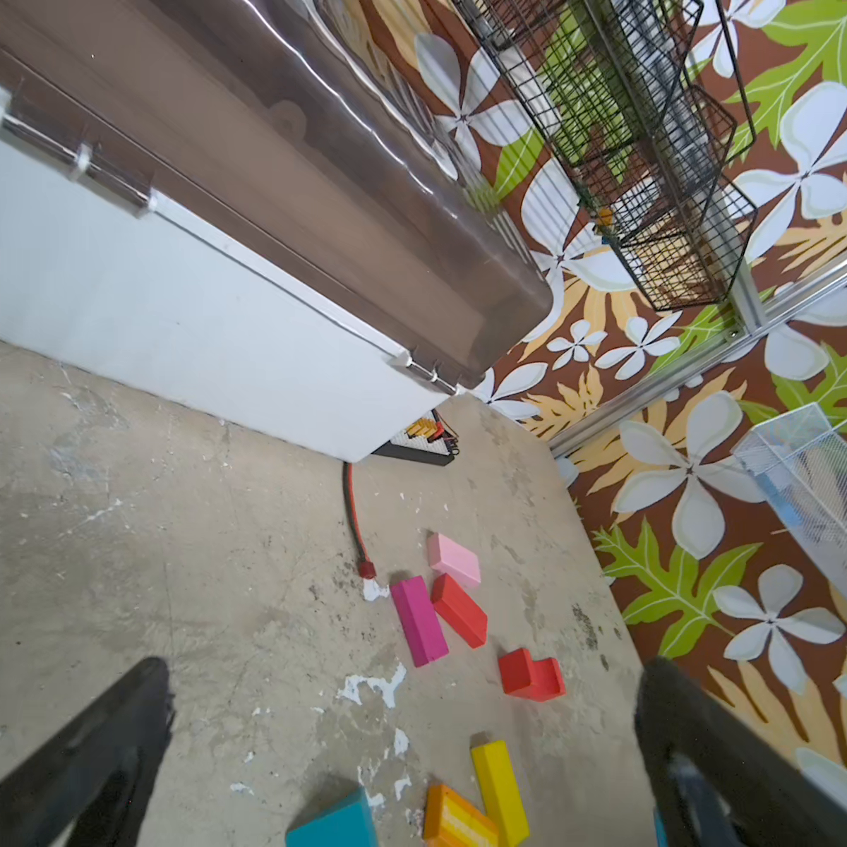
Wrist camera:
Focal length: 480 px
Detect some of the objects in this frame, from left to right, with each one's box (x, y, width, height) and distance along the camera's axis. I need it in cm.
- pink block: [390, 576, 59, 91]; 37.1 cm
- pink block: [428, 533, 53, 56]; 44.5 cm
- red block: [431, 575, 57, 74]; 41.5 cm
- black wire basket: [456, 0, 300, 311]; 46.5 cm
- yellow block: [471, 740, 59, 107]; 34.8 cm
- red block: [498, 648, 68, 54]; 42.4 cm

